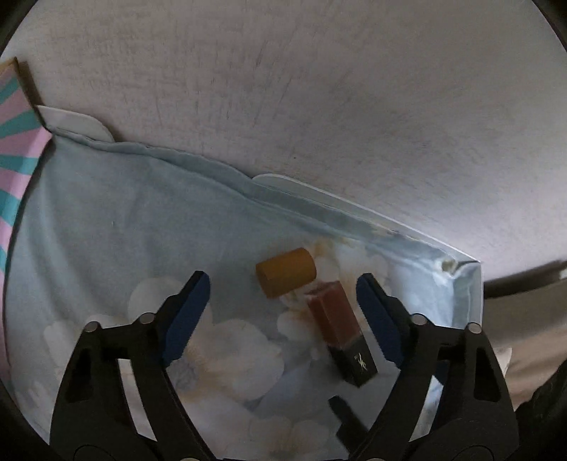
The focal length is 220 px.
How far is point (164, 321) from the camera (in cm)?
6.9
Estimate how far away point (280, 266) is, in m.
0.12
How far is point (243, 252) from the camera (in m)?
0.13
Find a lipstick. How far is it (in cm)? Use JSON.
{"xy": [337, 327], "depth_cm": 11.6}
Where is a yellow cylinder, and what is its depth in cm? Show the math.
Location: (286, 272)
Opposite edges: (259, 283), (314, 261)
Apparent size = √((314 − 259)² + (283 − 261)²) = 59 px
True size ≈ 3.5 cm
Distance = focal length × true size / apparent size = 220 × 3.5 / 59 = 13.1 cm
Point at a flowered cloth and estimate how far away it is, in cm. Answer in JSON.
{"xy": [106, 231], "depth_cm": 10.5}
